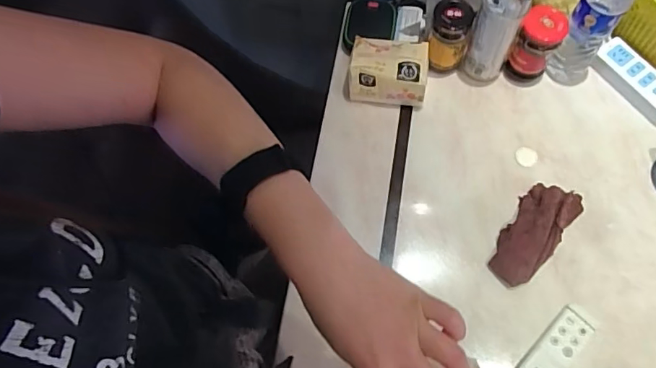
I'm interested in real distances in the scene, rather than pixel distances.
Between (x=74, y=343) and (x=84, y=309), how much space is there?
0.064 ft

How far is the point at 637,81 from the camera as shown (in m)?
0.786

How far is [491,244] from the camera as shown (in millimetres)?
721

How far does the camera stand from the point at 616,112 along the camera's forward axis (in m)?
0.788

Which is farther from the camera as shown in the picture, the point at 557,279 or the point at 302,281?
the point at 557,279

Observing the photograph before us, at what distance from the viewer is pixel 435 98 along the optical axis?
0.827 m

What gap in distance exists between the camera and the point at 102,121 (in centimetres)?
36.6

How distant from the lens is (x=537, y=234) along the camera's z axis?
0.680 meters

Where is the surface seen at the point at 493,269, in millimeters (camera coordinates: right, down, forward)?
(241, 125, 701)

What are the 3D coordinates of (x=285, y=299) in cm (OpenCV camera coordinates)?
(-5.9, 16.4, 69.9)

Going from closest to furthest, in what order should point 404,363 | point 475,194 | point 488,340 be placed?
point 404,363 → point 488,340 → point 475,194

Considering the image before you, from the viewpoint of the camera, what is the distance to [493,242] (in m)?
0.721

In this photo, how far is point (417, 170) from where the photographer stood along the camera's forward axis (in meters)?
0.773

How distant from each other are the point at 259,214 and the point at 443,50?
1.829 feet

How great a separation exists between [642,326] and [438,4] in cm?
56.0

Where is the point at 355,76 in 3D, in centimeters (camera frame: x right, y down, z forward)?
(4.5, -17.1, 77.2)

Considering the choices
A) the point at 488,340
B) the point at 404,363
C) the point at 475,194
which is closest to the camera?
the point at 404,363

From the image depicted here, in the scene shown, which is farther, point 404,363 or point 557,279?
point 557,279

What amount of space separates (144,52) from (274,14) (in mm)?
858

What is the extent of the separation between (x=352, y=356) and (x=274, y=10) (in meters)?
0.995

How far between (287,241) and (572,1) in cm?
74.1

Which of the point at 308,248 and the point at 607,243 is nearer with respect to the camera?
the point at 308,248

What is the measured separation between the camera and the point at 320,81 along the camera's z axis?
1.291 m
